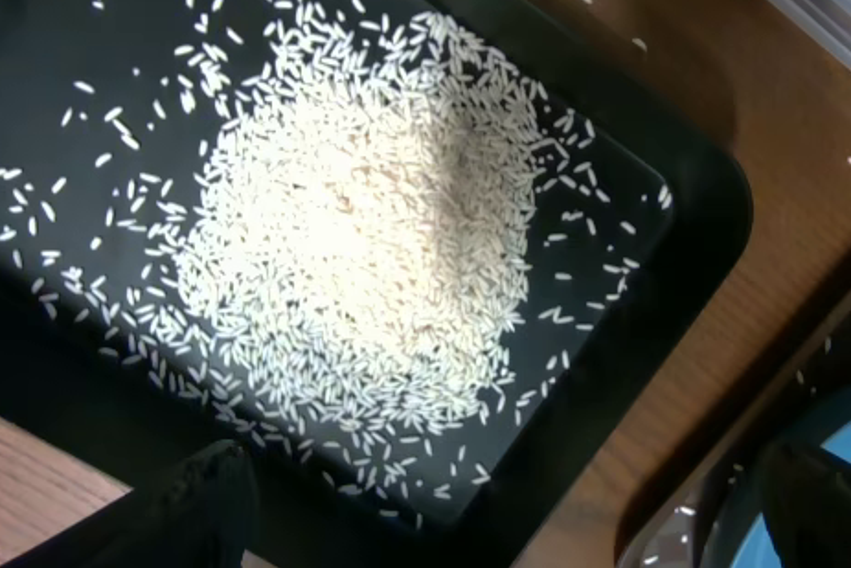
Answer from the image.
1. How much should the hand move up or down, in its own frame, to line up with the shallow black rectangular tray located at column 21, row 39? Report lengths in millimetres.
Up 52 mm
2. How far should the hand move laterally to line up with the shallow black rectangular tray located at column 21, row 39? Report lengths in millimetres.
Left 157 mm
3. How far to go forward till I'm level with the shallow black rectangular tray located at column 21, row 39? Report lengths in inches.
5.3 in
